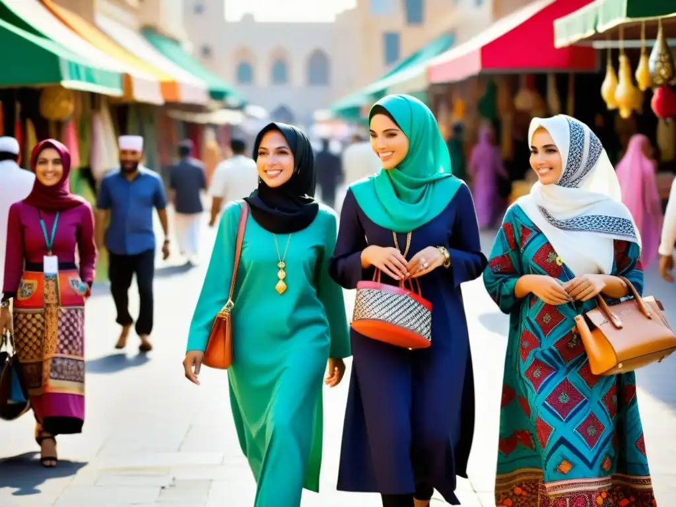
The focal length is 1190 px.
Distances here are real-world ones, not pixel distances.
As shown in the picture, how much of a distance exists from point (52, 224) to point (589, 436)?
290 cm

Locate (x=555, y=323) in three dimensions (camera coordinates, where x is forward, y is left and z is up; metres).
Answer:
(4.32, -0.79, -0.25)

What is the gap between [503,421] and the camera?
4.57 meters

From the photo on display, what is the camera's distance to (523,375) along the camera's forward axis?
4.39 m

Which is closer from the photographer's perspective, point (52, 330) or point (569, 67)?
point (52, 330)

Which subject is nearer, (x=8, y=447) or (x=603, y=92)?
(x=8, y=447)

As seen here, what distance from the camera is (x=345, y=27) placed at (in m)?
65.8

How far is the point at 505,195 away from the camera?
18094 millimetres

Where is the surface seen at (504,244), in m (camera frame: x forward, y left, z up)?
(4.54, -0.64, 0.03)

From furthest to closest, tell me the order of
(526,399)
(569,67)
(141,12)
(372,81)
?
(372,81)
(141,12)
(569,67)
(526,399)

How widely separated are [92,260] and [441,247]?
2481 millimetres

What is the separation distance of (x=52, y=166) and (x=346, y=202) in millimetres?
2049

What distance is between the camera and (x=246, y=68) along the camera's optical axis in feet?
233

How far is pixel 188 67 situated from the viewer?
90.5 ft

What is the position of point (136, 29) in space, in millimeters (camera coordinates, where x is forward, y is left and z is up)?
(24734, 4202, 4670)

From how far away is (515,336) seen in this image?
178 inches

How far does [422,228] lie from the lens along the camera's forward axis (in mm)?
4188

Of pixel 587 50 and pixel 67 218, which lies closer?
pixel 67 218

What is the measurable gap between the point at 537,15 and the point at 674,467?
916 cm

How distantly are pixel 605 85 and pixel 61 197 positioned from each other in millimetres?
6733

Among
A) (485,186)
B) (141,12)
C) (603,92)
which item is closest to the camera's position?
(603,92)

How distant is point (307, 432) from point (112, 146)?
34.6ft

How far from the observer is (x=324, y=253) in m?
4.50
